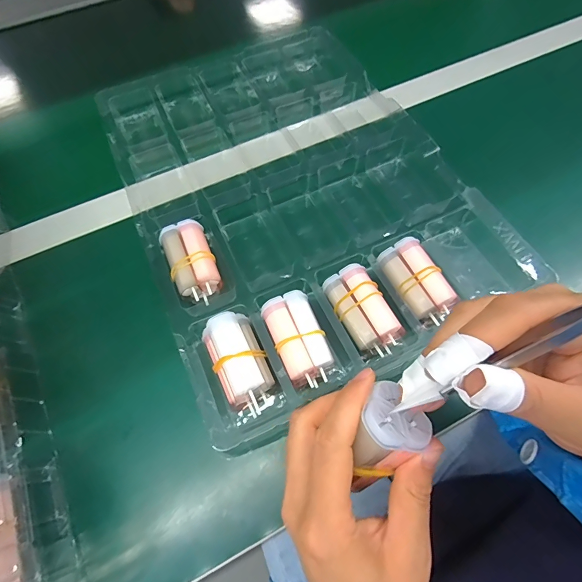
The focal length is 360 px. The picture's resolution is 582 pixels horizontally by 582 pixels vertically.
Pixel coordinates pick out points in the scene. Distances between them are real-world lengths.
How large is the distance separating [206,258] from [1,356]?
0.550 ft

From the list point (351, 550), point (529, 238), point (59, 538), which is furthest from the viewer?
point (529, 238)

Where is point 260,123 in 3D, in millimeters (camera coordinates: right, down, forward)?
(-33, -185, 392)

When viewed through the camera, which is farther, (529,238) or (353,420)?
(529,238)

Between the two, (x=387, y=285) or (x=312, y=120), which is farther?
(x=312, y=120)

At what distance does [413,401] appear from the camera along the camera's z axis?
16.6 centimetres

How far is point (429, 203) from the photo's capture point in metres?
0.339

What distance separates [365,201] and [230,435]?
0.241 metres

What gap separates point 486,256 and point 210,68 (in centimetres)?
36.2

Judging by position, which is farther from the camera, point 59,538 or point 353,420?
point 59,538

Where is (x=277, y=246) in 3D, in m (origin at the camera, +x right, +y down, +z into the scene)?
(-0.013, -0.041, 0.327)

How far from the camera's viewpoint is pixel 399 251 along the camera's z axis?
28.0 cm

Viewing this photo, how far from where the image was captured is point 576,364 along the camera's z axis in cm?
15.4

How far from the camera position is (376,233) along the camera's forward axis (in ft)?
1.069

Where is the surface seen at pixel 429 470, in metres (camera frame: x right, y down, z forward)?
(0.069, 0.089, 0.175)

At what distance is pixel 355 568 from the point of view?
0.160m

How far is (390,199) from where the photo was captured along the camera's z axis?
0.339m

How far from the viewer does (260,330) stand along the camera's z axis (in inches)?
10.42

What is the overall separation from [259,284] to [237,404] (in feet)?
0.346

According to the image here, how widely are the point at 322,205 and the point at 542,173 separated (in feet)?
3.351

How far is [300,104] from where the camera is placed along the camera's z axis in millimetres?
389

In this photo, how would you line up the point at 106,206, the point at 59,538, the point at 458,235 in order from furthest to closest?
1. the point at 106,206
2. the point at 458,235
3. the point at 59,538

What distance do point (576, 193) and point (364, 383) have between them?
1.217 metres
